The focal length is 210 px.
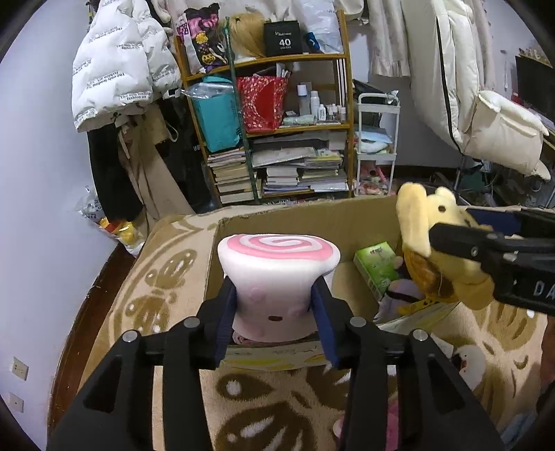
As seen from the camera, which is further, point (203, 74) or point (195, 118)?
point (195, 118)

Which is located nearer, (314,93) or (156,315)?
(156,315)

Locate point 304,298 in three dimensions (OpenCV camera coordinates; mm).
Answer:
(15, 37, 104)

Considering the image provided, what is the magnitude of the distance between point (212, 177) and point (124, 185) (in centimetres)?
42.4

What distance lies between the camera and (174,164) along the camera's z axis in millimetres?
941

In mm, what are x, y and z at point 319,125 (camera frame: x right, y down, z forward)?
(197, -433, 839)

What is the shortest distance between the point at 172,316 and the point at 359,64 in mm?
1295

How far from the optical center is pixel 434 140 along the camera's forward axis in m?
1.025

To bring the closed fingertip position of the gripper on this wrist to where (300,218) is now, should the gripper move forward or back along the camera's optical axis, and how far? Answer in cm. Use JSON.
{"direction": "forward", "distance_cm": 11.1}

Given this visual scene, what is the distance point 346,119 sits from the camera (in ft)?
2.780

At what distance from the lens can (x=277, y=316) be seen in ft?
0.351

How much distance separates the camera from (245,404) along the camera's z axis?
0.556 feet

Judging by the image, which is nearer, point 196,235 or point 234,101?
point 196,235

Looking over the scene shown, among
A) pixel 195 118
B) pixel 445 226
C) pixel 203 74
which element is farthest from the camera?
pixel 195 118

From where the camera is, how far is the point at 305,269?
0.102 meters

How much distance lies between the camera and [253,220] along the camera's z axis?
0.784 ft

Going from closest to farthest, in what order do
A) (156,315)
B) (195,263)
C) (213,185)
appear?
(156,315), (195,263), (213,185)

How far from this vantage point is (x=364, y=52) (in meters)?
0.778

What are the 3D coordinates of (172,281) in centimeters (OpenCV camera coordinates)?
(-17.3, 9.3, 32.5)

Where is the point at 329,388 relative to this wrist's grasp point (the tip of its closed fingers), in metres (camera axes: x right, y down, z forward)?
(0.060, 0.140, 0.047)

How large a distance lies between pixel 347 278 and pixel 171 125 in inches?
39.88

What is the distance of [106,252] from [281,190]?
3.346 feet

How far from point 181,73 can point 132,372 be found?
965mm

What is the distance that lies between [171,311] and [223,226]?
0.163 m

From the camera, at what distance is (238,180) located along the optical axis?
38.75 inches

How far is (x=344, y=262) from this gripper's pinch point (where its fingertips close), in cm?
19.5

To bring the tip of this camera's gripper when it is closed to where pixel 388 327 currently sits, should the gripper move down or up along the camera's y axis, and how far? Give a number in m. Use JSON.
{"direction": "down", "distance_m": 0.040}
